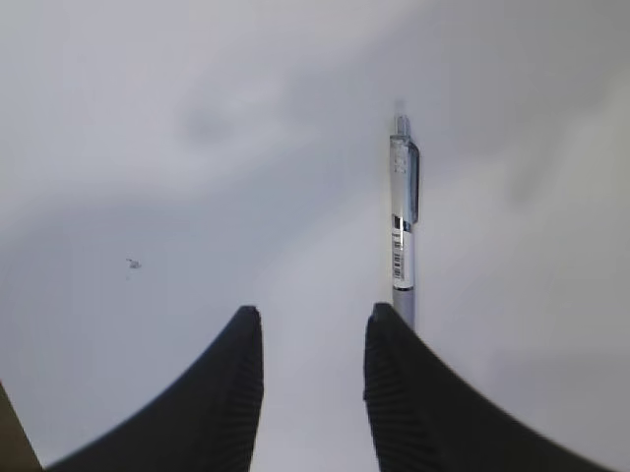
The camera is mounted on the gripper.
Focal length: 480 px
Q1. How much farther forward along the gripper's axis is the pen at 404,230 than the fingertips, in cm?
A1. 13.6

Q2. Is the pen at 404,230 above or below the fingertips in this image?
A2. above

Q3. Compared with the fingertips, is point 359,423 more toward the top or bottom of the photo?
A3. bottom

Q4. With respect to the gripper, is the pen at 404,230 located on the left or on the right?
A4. right

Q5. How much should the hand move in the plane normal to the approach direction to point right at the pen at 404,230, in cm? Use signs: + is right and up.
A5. 5.2, -4.3

